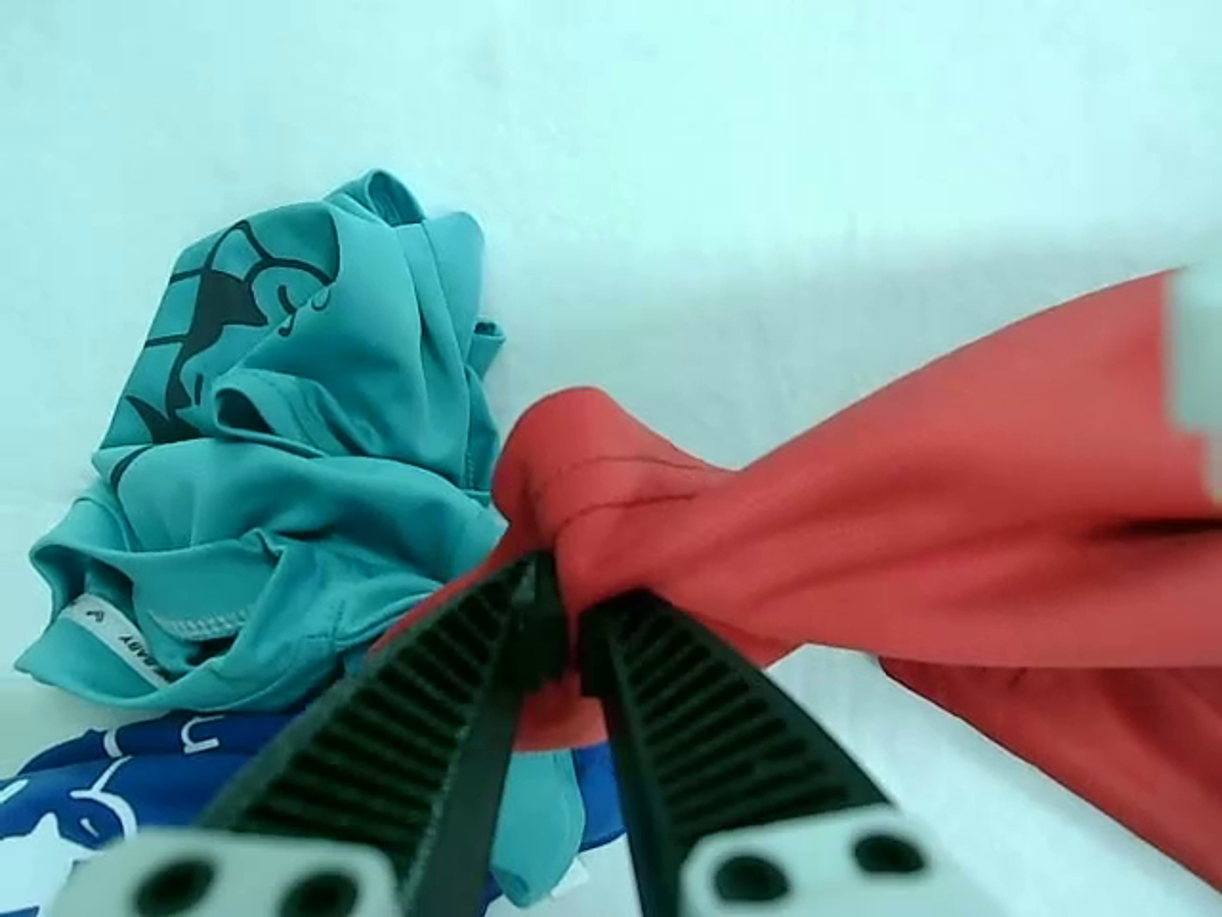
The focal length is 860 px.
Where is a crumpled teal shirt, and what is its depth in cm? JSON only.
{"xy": [289, 459], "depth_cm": 22.9}
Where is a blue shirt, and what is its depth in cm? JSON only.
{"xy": [77, 824], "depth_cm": 24.3}
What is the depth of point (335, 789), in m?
0.085
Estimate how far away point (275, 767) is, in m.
0.086
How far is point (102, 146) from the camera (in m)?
0.332
